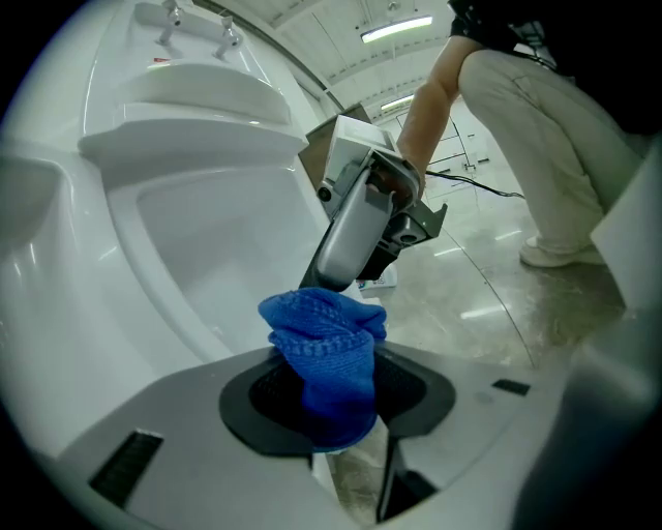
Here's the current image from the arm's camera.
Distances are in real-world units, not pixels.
> dist pixel (354, 148) to pixel (447, 273)?
15.7 in
> From this vantage point, how far off is pixel (354, 148)?
4.7 in
> How far off is pixel (450, 301) from pixel (259, 290)?
16.6 in
> Can you tell how far pixel (447, 273) is from the camera?
14.3 in
> Find the distance between pixel (450, 301) and the camera.
11.3 in
> Between pixel (335, 188) and pixel (471, 227), how much farther out is the latter?
13.4 in
